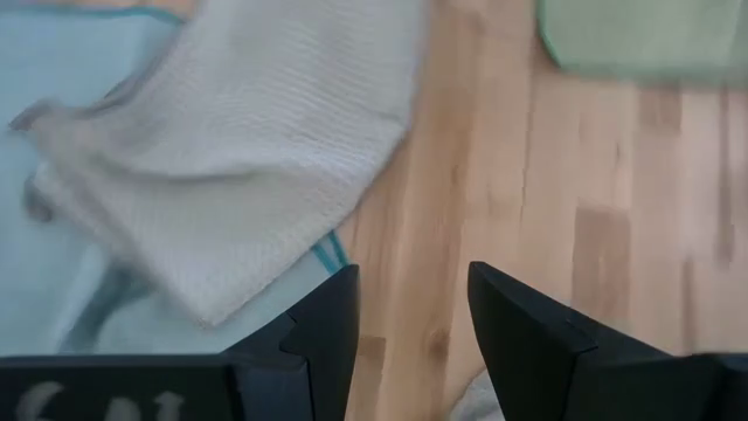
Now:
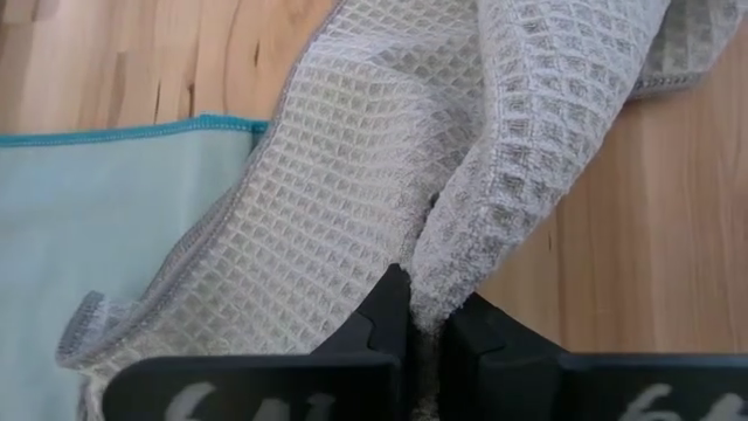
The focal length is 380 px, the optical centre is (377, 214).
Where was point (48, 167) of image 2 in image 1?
out of view
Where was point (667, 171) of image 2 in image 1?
[424, 119]
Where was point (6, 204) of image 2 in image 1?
out of view
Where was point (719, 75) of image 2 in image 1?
[455, 78]
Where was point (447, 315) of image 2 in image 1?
on the gripper
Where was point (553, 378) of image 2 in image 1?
on the gripper
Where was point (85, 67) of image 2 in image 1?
out of view
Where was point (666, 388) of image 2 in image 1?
on the gripper
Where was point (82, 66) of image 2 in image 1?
out of view
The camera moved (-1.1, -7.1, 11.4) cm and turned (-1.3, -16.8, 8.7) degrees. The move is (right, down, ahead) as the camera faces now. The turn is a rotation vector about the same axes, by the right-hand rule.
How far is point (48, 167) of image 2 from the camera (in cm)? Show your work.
In image 1: out of view, so can't triangulate
Depth ≈ 20.7 cm
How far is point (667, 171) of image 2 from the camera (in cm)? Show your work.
In image 1: (424, 119)
Lens distortion: small
Without the rotation = (424, 119) rotated by (1.3, 16.8, -8.7) degrees = (528, 86)
Parallax in x = 528 − 667 = -139 px
Pixels from centre = 528 − 377 = 151 px
Depth = (focal length × move right − pixels from centre × move ahead) ÷ parallax = (380 × (-1.1) − 151 × 11.4) ÷ (-139) = (-418 − 1721.4) ÷ (-139) = -2139.4 ÷ (-139) = 15.4 cm
